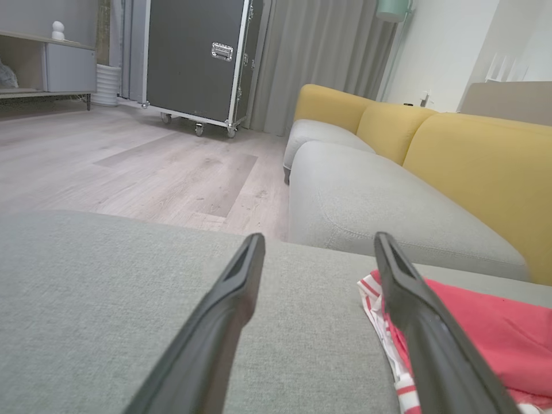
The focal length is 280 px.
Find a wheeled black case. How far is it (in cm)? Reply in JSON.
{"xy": [196, 57], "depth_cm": 211.6}
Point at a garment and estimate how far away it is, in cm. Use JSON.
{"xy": [495, 339], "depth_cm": 22.9}
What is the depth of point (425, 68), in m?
2.245
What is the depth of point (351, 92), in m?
3.358
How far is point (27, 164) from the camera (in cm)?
115.8
